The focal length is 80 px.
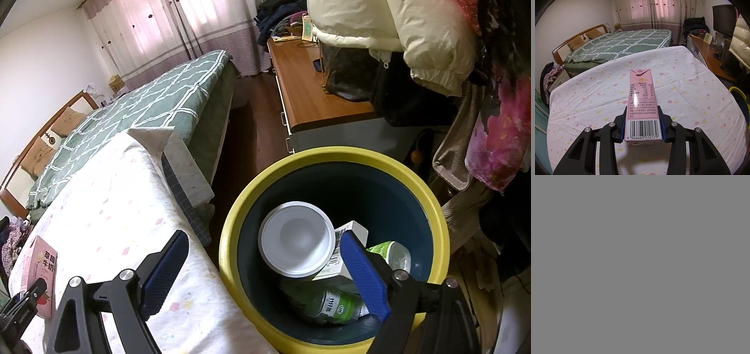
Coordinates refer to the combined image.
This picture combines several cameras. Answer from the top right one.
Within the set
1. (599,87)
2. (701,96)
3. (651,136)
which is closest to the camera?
(651,136)

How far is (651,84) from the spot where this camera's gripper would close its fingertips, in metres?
0.045

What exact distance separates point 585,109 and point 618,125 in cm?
14.2

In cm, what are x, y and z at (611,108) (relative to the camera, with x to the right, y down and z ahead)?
(-6.2, 4.2, 16.0)

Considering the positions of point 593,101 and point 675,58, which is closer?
point 593,101

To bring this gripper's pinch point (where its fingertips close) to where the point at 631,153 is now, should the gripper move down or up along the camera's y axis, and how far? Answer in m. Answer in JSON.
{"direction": "down", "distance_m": 0.068}

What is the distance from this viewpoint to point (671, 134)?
63 millimetres

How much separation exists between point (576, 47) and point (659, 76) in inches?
85.98

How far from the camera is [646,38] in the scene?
109.7 cm

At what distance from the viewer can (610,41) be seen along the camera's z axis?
137.4cm

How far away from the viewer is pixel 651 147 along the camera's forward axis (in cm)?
10.5

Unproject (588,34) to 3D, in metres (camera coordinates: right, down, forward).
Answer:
(-1.510, -1.536, 1.600)

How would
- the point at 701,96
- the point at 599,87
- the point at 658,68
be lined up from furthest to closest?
1. the point at 658,68
2. the point at 599,87
3. the point at 701,96

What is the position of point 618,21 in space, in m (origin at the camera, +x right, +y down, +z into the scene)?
(-0.908, -2.623, 2.375)

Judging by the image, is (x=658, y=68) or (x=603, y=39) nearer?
(x=658, y=68)

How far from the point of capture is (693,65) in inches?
8.78

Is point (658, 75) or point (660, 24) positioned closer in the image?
point (658, 75)

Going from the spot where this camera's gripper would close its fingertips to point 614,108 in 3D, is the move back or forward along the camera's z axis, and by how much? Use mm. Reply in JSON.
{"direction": "forward", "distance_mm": 30}

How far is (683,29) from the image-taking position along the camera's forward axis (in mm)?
1831

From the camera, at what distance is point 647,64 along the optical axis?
0.238 meters

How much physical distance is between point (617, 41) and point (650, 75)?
4.633 feet

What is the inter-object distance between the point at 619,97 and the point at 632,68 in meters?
0.096

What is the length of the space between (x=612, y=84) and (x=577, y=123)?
0.460 feet

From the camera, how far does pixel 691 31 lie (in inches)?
54.02

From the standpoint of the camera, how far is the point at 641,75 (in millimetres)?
136

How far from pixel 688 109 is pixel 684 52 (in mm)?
219

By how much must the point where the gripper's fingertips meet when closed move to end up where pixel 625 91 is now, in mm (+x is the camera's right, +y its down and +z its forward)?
(-37, -28, 56)
